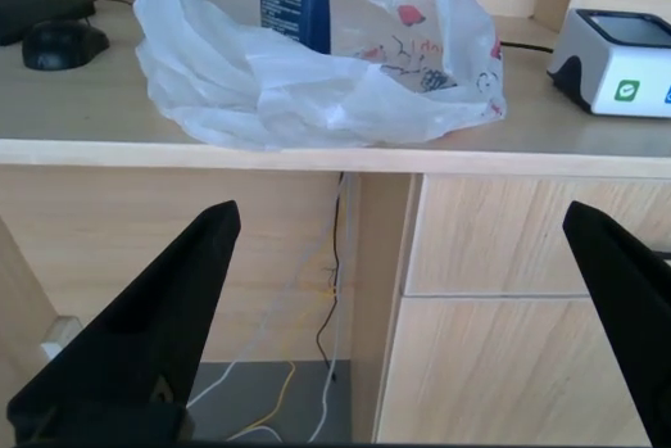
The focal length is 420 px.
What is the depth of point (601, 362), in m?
0.445
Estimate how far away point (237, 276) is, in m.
0.974
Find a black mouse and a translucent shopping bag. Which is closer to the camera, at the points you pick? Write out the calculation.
Black mouse: at (58, 40), depth: about 38.0 cm
Translucent shopping bag: at (323, 69), depth: about 20.0 cm
Depths: 20.0 < 38.0
Closer to the camera: translucent shopping bag
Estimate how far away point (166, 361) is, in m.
0.081
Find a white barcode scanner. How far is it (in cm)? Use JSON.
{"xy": [629, 63], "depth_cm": 33.7}
